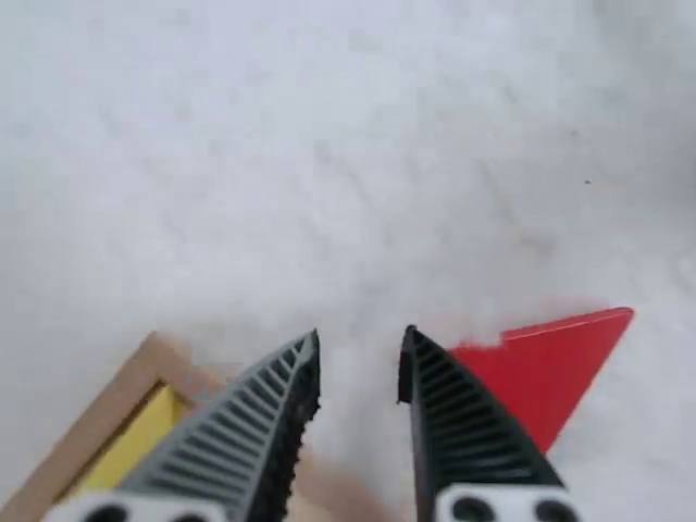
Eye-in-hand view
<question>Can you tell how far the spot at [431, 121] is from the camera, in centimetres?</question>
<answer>14.8</answer>
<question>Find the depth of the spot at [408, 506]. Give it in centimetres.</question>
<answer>15.5</answer>
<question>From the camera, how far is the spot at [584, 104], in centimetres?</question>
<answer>14.8</answer>
